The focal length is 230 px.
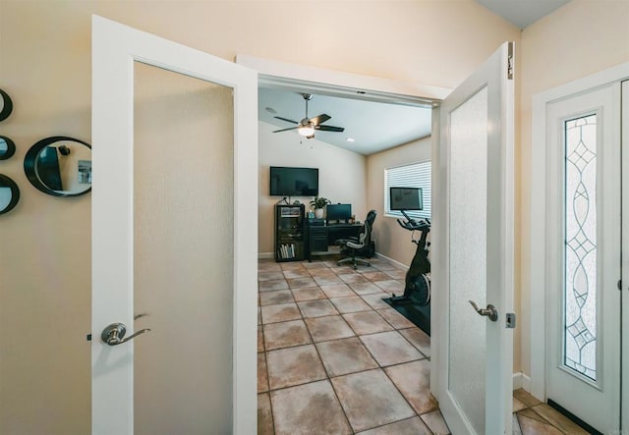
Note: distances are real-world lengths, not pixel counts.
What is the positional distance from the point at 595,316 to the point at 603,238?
475 millimetres

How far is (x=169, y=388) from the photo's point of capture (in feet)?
3.70

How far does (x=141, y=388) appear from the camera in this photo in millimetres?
1036

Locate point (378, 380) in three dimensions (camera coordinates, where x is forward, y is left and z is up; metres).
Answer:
(1.77, -0.50, -1.26)

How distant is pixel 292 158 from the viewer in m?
5.50

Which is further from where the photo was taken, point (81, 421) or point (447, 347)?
point (447, 347)

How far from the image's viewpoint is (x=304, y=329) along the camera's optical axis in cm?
247

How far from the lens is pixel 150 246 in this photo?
3.32ft

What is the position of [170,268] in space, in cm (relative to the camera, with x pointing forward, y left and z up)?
(109, 68, -24)

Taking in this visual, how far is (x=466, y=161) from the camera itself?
126cm

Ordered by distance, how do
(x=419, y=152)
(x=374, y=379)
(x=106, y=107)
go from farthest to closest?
(x=419, y=152) → (x=374, y=379) → (x=106, y=107)

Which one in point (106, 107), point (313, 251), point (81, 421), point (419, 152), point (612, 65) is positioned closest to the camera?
point (106, 107)

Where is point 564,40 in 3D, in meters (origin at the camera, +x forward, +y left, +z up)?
(1.40, -1.52, 1.08)

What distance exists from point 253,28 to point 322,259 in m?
4.71

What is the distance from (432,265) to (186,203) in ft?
5.08

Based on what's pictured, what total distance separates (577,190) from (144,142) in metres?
2.38

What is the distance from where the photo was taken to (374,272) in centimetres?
443

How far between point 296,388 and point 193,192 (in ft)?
5.11

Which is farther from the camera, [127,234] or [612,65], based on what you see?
[612,65]

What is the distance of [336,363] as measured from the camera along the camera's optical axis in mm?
1953

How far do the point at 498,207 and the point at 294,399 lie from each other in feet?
5.61

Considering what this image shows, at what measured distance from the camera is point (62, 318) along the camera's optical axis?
39.3 inches

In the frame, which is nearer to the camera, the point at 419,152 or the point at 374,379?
the point at 374,379
